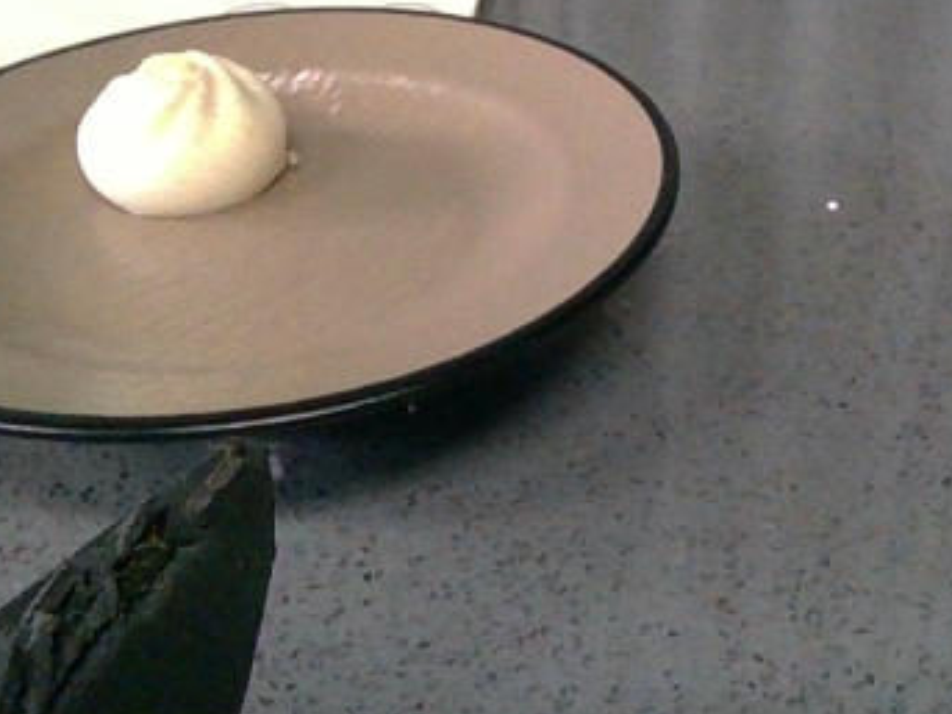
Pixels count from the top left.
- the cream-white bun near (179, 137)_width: 2 inches
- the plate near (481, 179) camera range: 13 inches
